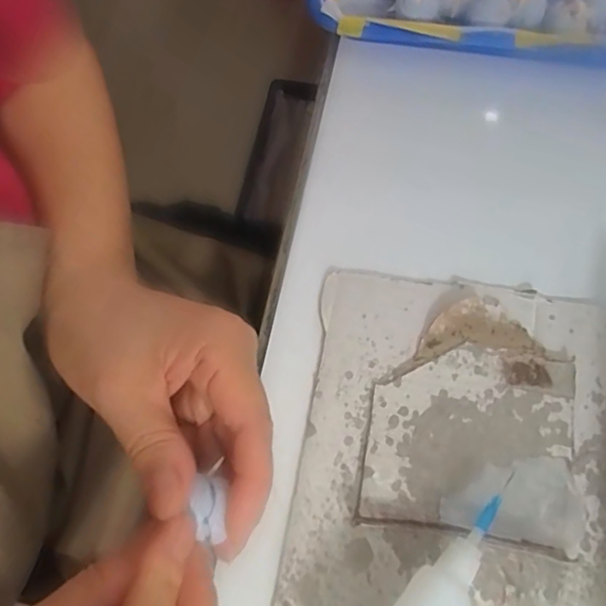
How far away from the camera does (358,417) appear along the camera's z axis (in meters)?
0.294

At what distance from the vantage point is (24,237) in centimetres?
23.9

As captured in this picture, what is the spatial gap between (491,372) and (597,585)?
0.349 ft

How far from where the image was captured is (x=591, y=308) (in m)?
0.302

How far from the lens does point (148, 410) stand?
21.9 cm

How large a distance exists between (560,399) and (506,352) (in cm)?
3.5

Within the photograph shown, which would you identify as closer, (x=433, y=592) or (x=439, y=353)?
(x=433, y=592)

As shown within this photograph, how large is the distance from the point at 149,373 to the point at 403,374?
0.134m

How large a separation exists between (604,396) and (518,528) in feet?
0.268

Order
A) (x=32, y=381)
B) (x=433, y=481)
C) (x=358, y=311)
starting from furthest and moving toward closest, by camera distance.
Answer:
(x=358, y=311) → (x=433, y=481) → (x=32, y=381)

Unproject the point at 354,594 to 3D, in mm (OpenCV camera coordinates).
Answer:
(25, 135, 268)

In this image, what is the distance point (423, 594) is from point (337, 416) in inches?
3.53

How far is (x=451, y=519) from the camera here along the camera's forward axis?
0.271 m

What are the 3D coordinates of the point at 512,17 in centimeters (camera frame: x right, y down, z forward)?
(13.2, -17.8, 34.3)

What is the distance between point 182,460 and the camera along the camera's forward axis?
218mm

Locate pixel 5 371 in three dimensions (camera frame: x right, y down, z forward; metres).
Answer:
(-0.116, 0.027, 0.234)

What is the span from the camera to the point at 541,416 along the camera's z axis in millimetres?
284

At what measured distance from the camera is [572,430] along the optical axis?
28.1 centimetres

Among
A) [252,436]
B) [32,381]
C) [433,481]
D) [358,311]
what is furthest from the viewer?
[358,311]

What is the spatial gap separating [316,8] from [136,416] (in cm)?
27.2

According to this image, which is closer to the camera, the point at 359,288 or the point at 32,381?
the point at 32,381

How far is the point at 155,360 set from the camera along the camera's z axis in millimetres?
223

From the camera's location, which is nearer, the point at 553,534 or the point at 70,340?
the point at 70,340
